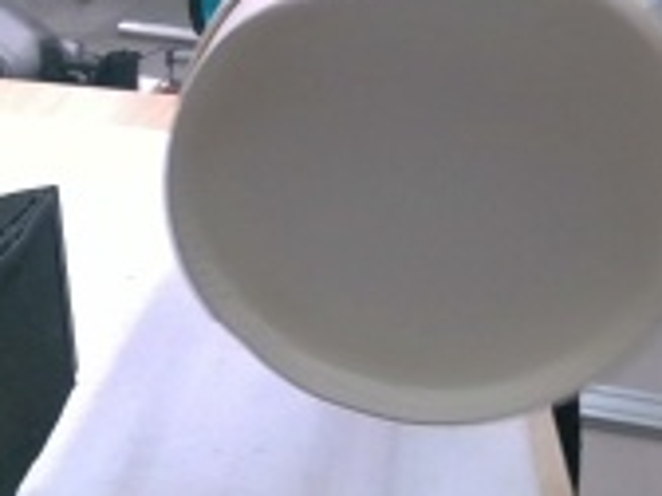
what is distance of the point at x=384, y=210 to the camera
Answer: Around 89 mm.
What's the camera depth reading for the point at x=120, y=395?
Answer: Around 317 mm.
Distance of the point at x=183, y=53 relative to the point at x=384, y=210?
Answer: Around 2608 mm.
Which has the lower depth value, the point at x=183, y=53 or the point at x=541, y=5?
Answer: The point at x=541, y=5.
